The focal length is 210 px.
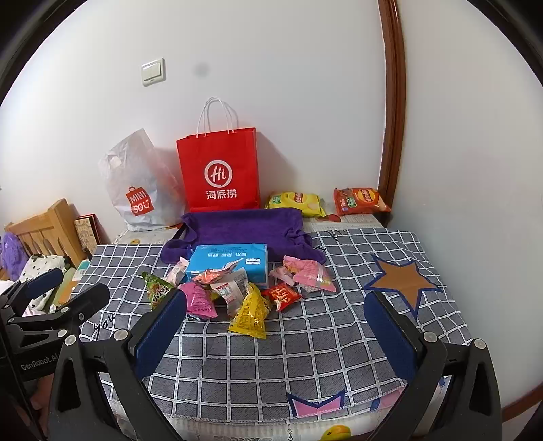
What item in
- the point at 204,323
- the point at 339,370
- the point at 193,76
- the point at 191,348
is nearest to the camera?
the point at 339,370

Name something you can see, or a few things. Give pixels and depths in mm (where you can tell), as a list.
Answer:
- purple cloth bag (243,227): 598 mm
- blue box (230,257)

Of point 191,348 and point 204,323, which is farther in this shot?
point 204,323

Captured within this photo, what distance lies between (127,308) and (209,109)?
595 mm

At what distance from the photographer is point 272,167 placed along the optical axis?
68.4cm

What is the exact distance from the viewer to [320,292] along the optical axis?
38.6 centimetres

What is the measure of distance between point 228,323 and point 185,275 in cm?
16.1

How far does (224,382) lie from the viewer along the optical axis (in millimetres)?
237

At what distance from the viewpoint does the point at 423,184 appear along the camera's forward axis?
51.3 centimetres

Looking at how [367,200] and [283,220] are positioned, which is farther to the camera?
[367,200]

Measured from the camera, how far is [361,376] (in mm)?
230

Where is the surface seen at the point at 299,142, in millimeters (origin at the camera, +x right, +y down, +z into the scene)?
(77, -291, 642)

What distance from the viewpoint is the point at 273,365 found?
0.26m

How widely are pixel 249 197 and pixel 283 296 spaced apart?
35.3 cm

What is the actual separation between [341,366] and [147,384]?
299mm

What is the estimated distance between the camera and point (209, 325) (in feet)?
1.05

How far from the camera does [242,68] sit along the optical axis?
0.49 m

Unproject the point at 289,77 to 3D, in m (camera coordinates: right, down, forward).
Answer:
(0.042, -0.472, 0.516)
